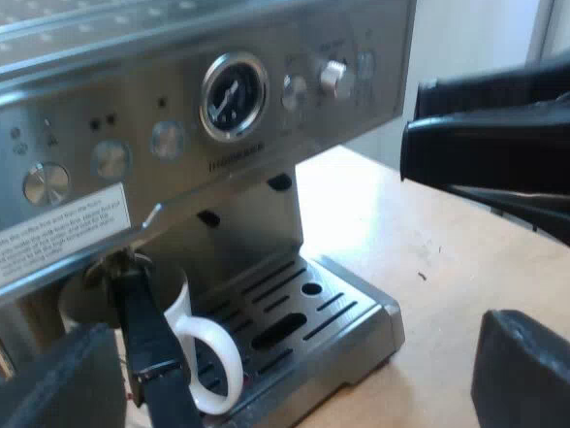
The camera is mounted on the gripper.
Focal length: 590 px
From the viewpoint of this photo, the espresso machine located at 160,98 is 27.1 cm away.
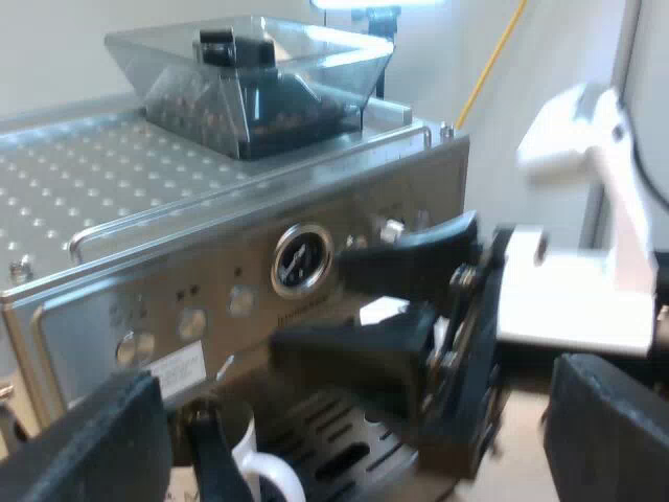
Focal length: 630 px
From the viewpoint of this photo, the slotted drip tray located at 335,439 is 54.4 cm away.
